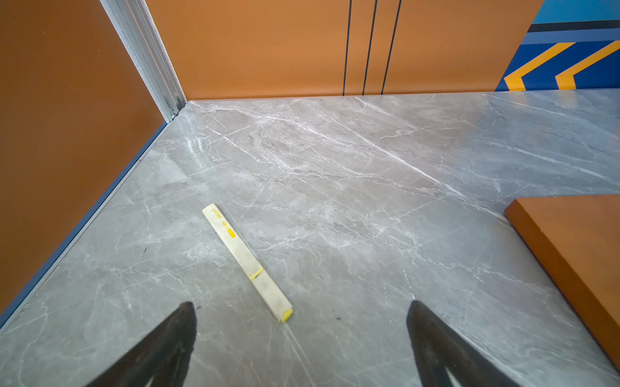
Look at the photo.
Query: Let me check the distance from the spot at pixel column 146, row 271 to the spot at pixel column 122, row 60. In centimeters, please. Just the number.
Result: 33.2
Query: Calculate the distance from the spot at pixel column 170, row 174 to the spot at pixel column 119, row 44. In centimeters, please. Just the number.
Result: 23.5
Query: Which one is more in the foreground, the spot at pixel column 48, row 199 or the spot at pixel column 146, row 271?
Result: spot at pixel column 146, row 271
